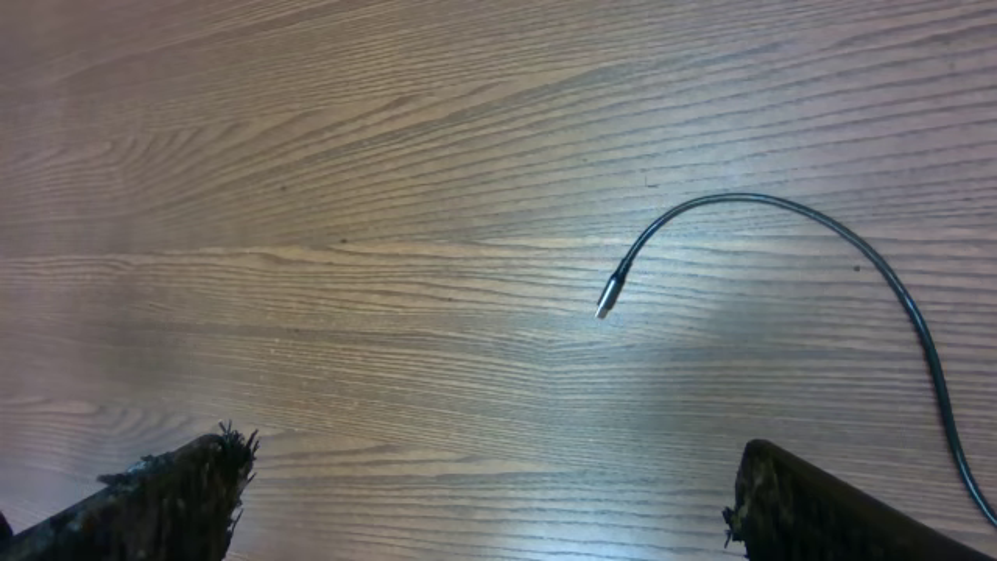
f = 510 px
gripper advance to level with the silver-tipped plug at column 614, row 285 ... 242 millimetres
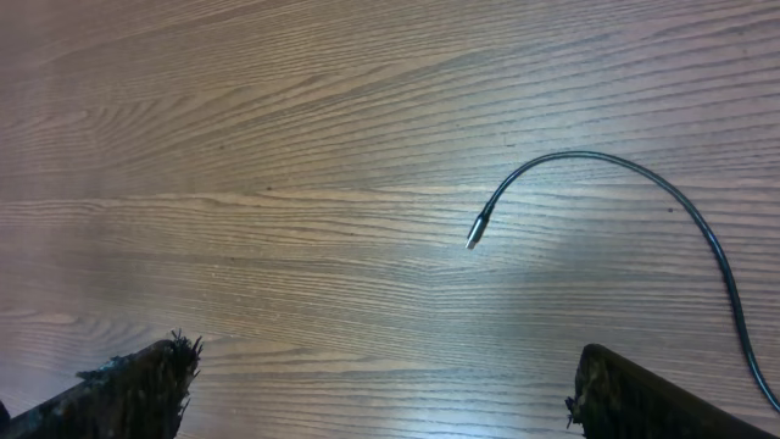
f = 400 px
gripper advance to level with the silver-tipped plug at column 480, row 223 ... 243 millimetres
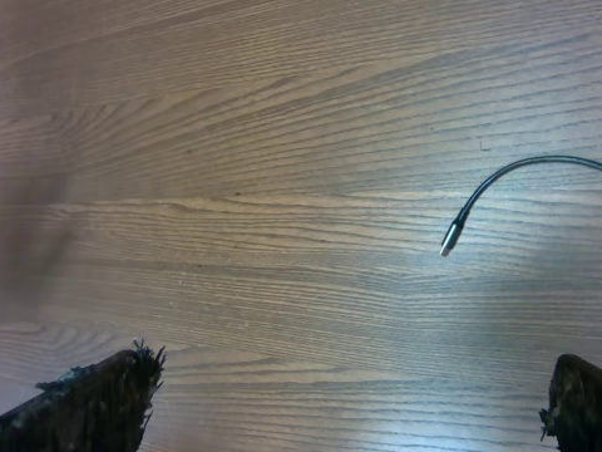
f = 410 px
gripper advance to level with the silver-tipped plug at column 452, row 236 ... 240 millimetres
